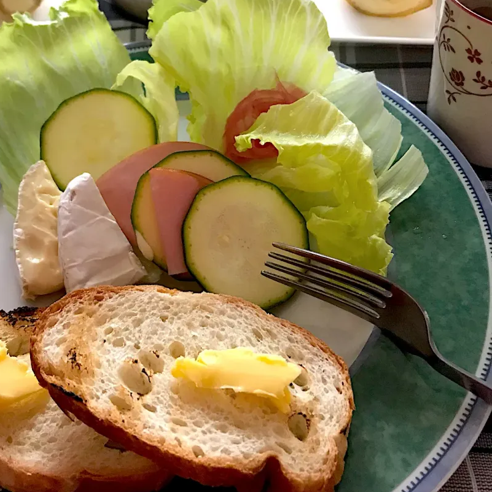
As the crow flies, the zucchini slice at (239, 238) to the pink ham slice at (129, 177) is 0.062m.
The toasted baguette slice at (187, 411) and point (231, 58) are 0.187m apart.
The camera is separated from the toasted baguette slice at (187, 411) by 0.382m.
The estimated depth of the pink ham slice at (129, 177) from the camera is 0.464m.
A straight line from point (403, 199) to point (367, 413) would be 0.109m long.
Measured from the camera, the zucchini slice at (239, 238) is 0.440m away.
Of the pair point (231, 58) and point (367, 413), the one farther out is point (231, 58).
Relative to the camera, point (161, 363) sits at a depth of 0.399m.
